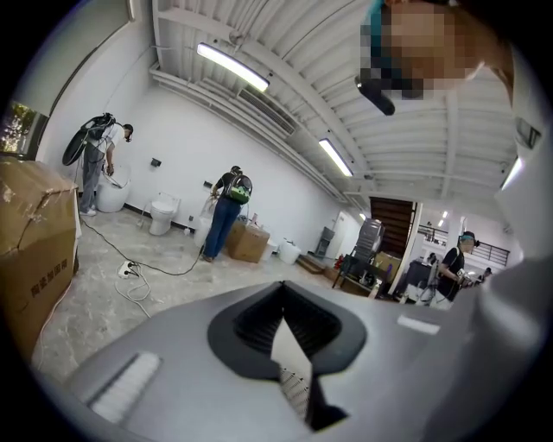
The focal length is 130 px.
Operator: distance camera the toilet @ (162, 211)
(in feet) Just the number.
Robot: 4.7
Operator: Of the two, the point at (380, 266) and the person @ (226, 217), which one is farther back?
Robot: point at (380, 266)
Operator: Along the viewing direction, how far away is the point at (176, 213)? (in feet) Just the number.
Robot: 7.0
Operator: Who's farther from the camera here, the point at (240, 154) or the point at (293, 208)?
Robot: point at (293, 208)
